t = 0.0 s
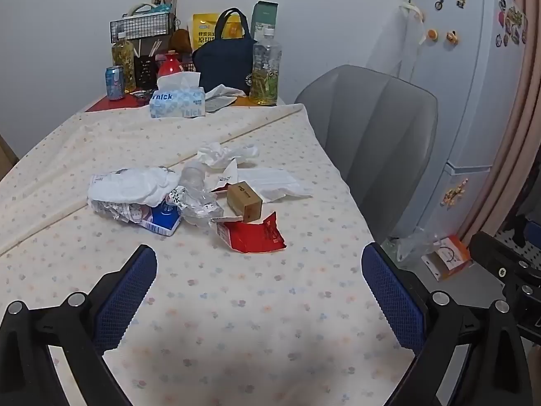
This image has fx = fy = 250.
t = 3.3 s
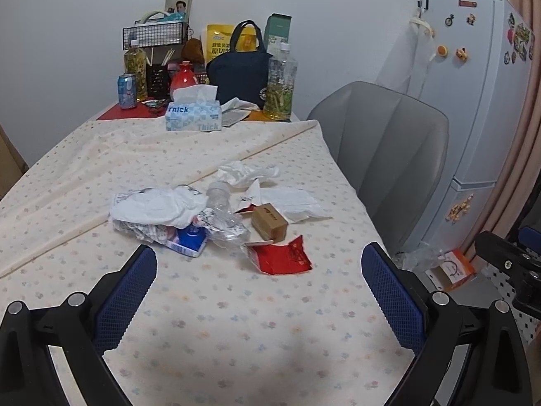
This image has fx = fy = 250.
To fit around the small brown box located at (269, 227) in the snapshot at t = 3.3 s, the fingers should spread 38 mm.
